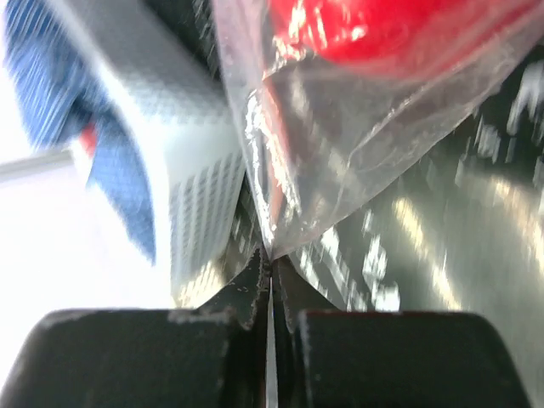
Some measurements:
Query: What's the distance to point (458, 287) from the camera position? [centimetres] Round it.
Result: 19 centimetres
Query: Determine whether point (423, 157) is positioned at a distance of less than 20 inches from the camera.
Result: yes
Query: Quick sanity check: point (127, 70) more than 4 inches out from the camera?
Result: yes
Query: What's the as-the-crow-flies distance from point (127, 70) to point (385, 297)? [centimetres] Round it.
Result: 24 centimetres
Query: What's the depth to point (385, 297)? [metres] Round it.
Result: 0.24 metres
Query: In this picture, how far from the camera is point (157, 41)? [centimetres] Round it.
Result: 29 centimetres
